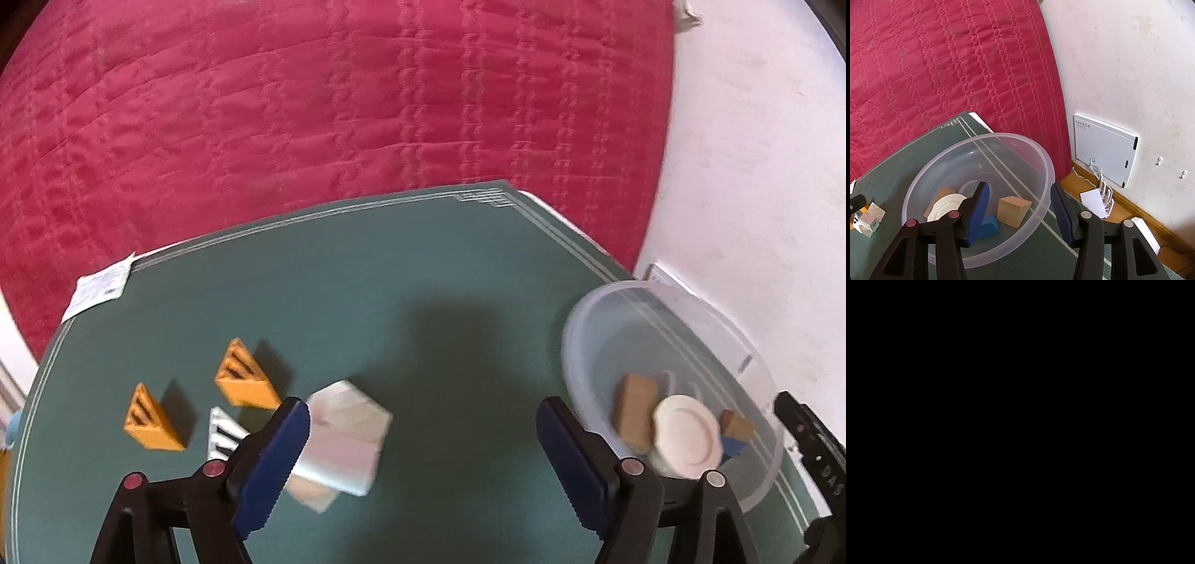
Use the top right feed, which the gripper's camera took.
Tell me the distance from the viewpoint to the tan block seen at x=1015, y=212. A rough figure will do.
6 inches
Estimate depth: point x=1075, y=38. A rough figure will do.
22 inches
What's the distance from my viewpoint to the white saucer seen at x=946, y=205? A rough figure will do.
6 inches
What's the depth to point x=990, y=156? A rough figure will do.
11 inches
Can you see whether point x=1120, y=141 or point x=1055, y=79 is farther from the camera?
point x=1055, y=79
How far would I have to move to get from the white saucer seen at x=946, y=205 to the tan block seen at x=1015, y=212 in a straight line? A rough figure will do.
4 inches
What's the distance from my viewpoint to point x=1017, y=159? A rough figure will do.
10 inches
